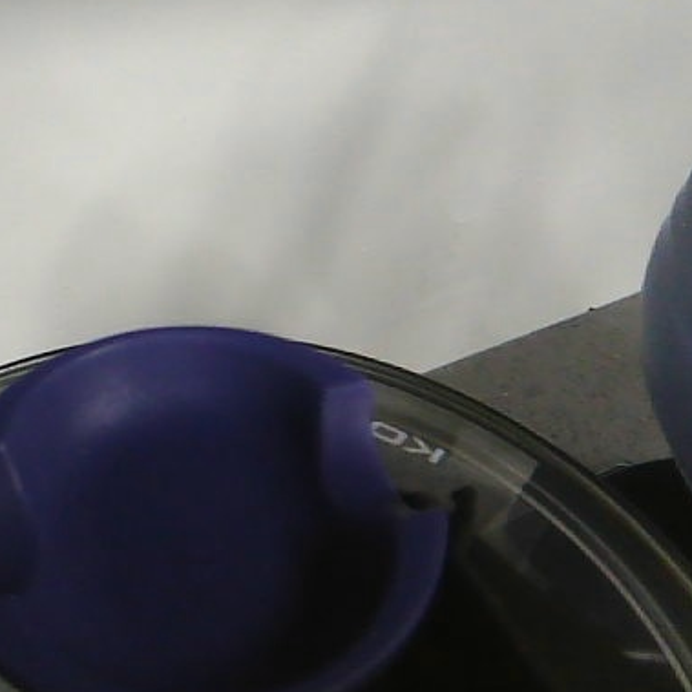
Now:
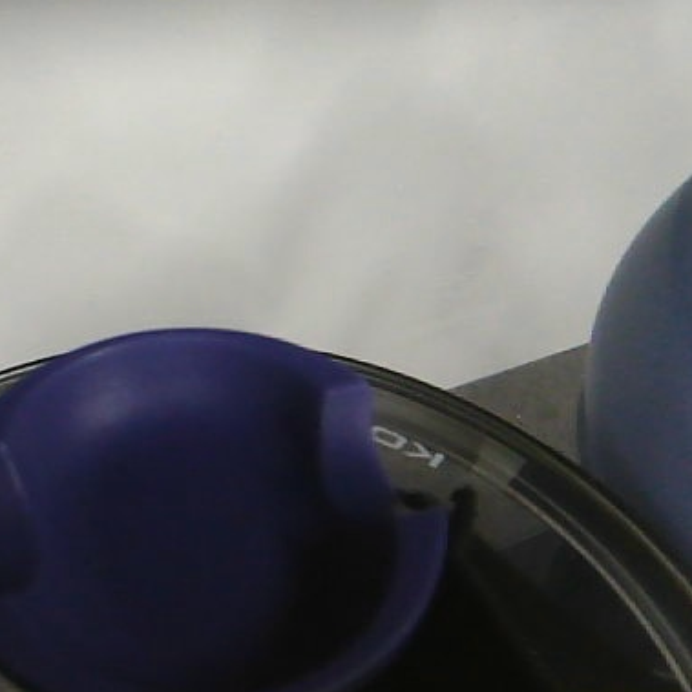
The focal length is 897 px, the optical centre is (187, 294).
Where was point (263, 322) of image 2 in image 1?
[245, 306]
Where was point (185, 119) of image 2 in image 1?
[154, 101]
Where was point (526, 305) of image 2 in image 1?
[513, 279]
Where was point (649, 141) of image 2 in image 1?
[631, 107]
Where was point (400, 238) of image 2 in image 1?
[382, 215]
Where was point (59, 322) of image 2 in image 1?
[34, 315]
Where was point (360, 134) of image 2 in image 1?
[337, 110]
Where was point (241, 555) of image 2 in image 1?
moved
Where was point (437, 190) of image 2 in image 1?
[417, 165]
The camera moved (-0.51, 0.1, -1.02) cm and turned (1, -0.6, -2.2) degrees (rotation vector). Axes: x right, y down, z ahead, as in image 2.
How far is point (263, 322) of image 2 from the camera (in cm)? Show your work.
Match in image 1: (245, 306)
Lens distortion: small
Corrected for the turn = (245, 306) rotated by (-1, 0.6, 2.2) degrees = (254, 324)
Disparity in x = 254 − 263 = -9 px, too small to triangulate
Depth by eye ≈ 43.5 cm
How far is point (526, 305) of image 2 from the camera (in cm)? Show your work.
Match in image 1: (513, 279)
Lens distortion: small
Corrected for the turn = (513, 279) rotated by (-1, 0.6, 2.2) degrees = (524, 307)
Disparity in x = 524 − 526 = -2 px, too small to triangulate
Depth by eye ≈ 53.1 cm
